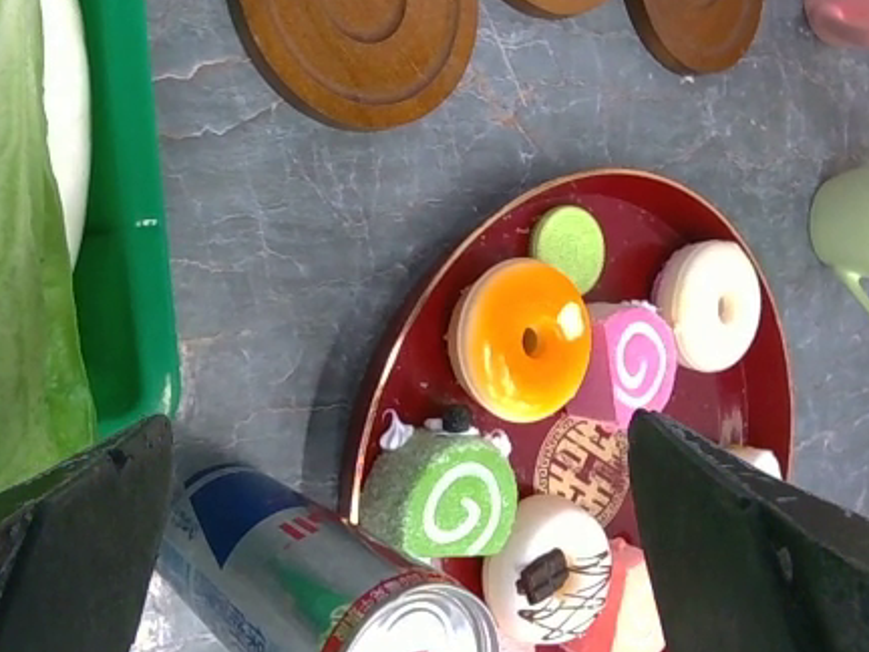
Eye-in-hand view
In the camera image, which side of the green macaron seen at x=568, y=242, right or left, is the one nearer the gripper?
Left.
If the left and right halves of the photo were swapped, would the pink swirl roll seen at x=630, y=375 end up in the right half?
No.
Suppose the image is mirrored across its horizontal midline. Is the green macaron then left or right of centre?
Right.
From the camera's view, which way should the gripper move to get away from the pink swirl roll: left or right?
Left.
